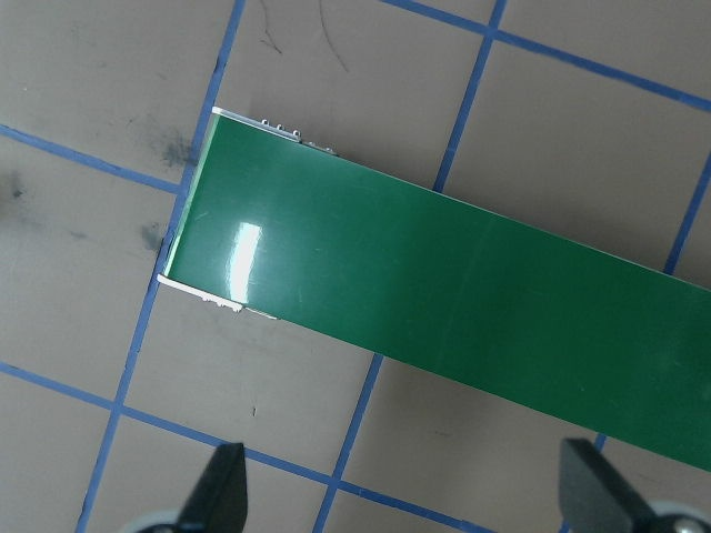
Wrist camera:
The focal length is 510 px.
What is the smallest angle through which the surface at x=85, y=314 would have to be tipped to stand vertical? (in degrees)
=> 90
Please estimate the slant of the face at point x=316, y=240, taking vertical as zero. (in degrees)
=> 89
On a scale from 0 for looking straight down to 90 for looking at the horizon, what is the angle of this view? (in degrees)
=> 5
